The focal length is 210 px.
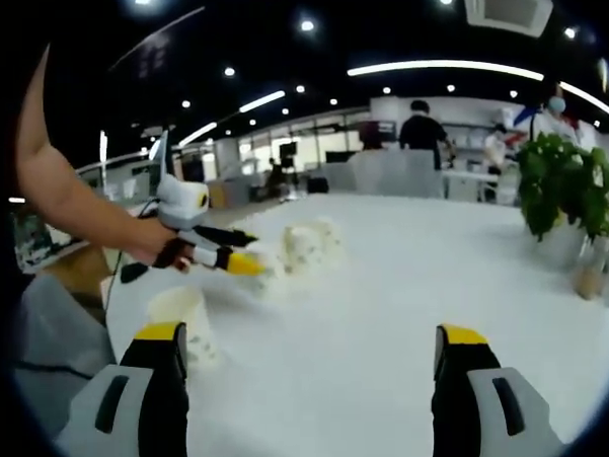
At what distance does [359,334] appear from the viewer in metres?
0.24

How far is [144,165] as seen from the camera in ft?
16.51

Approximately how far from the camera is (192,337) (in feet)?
0.57

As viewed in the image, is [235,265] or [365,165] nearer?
[235,265]

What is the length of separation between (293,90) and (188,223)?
4904 mm

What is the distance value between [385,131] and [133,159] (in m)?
6.48

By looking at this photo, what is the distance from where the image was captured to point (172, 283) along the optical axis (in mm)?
403

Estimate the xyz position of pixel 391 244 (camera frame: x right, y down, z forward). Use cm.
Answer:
(20.8, 3.8, 48.5)

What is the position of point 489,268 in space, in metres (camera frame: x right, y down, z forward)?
(0.371, 0.077, 0.306)

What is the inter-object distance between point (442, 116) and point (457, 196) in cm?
275.0

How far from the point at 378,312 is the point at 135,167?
7.04 m

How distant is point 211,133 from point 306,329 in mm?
6266

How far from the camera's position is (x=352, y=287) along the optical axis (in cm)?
34.2

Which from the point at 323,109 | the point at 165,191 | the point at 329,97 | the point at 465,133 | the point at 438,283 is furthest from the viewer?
the point at 323,109

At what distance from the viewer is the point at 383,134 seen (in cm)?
272.5

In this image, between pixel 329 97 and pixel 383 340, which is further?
pixel 329 97

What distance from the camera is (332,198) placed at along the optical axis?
44.66 inches

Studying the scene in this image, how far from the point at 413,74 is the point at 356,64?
1356mm

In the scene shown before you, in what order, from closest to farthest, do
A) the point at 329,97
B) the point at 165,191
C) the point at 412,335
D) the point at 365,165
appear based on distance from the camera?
the point at 412,335
the point at 165,191
the point at 365,165
the point at 329,97

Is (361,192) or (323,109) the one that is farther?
(323,109)

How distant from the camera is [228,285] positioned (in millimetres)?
389

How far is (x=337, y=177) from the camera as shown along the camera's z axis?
2.04m

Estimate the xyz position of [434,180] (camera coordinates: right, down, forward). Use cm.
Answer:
(66.2, -24.7, 93.9)
